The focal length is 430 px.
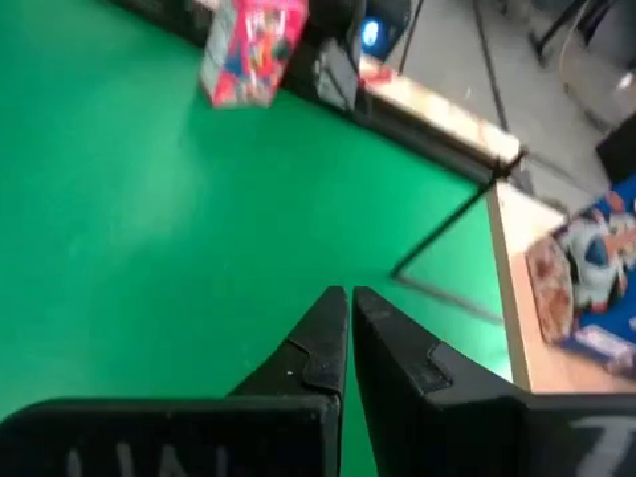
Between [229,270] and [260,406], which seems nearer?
[260,406]

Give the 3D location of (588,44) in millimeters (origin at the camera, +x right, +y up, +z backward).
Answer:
(2755, 1972, -4331)

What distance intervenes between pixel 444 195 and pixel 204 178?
30.9 cm

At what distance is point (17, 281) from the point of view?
0.28 m

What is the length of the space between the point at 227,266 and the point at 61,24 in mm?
309

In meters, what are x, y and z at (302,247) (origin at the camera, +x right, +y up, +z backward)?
(-0.014, -0.008, -0.402)

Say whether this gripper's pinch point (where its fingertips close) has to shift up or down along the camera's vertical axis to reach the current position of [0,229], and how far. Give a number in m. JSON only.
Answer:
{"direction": "up", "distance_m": 0.024}

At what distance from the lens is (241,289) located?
0.35m

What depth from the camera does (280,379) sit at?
0.205ft

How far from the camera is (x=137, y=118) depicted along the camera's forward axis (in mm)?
402

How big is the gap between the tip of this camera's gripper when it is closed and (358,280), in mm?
303

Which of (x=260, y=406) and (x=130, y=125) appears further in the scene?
(x=130, y=125)

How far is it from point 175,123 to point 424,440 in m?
0.42

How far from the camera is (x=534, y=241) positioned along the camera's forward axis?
0.983 feet

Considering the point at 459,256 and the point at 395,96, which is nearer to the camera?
the point at 459,256

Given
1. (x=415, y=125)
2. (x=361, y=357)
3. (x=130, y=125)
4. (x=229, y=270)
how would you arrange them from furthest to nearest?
(x=415, y=125) → (x=130, y=125) → (x=229, y=270) → (x=361, y=357)

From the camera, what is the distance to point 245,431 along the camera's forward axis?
0.03 m

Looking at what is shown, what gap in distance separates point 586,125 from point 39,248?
4.15m

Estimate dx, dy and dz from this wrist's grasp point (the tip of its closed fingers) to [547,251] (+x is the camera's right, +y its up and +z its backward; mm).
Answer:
(133, 10, -158)

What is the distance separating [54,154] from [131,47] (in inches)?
6.92

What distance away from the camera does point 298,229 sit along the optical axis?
413mm

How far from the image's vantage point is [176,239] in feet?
1.15

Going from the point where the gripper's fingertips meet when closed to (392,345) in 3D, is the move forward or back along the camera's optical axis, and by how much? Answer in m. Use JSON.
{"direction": "back", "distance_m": 0.035}

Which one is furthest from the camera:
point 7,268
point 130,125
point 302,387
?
point 130,125

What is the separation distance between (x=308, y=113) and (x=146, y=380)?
360 mm

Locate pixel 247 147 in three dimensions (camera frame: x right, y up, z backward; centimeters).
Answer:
(-7.3, 9.3, -44.3)

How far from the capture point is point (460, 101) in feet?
9.04
